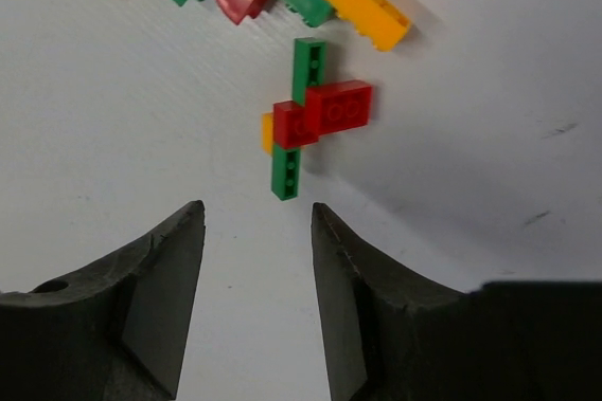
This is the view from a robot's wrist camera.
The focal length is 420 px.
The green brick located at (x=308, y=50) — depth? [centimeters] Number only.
15
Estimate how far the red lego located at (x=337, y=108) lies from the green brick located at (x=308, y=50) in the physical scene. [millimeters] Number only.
23
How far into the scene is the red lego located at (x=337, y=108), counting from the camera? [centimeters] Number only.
15
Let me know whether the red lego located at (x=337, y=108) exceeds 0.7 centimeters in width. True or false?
True.
